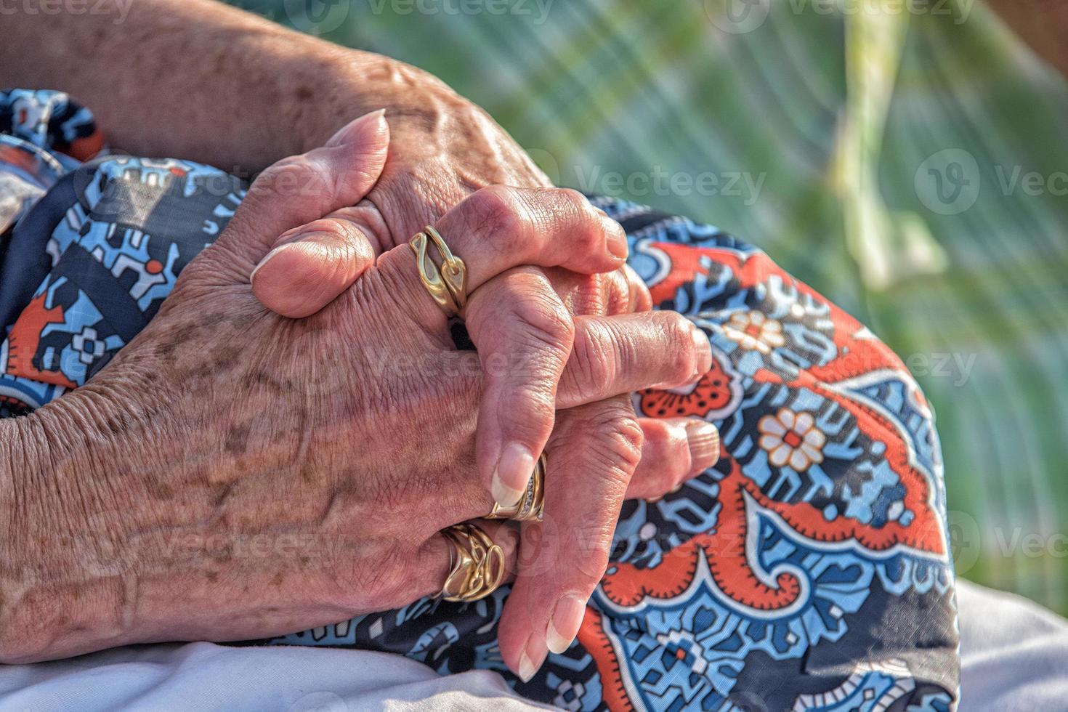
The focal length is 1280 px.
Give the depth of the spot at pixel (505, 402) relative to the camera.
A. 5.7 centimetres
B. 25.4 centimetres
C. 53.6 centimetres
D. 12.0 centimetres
B. 25.4 centimetres
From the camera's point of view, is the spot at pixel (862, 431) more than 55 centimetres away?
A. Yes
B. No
B. No
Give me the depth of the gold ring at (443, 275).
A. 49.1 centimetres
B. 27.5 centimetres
B. 27.5 centimetres
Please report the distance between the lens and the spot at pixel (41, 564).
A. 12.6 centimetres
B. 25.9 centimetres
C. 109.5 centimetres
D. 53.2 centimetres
B. 25.9 centimetres
